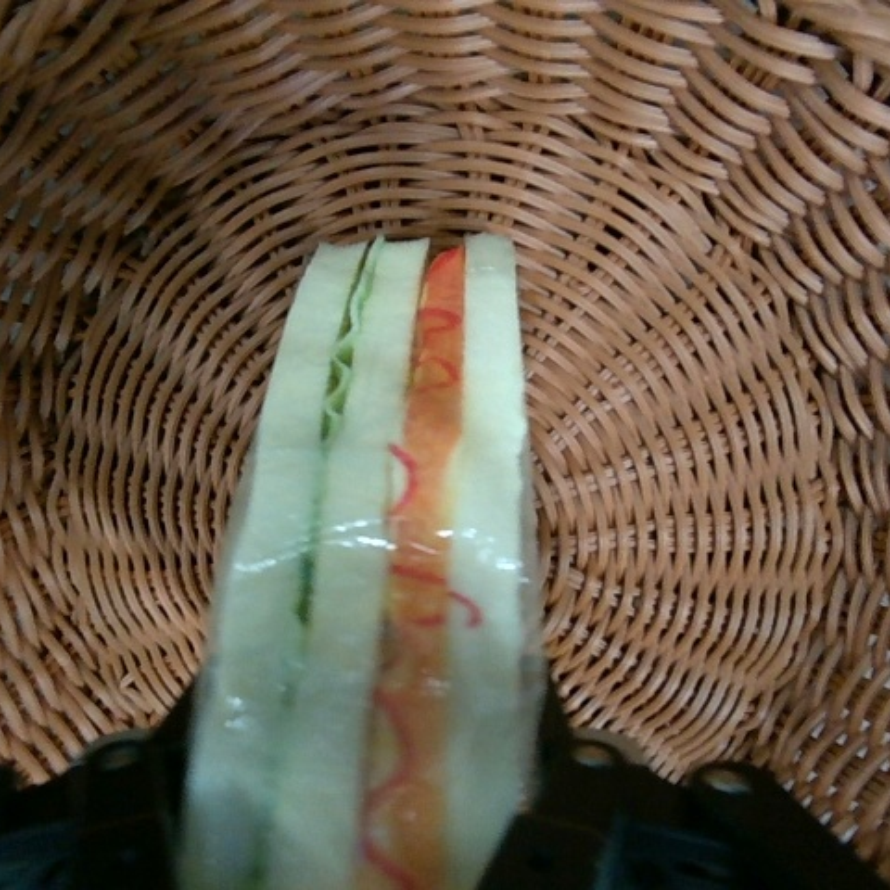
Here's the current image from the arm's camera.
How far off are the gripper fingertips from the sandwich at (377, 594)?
Approx. 5.4 centimetres
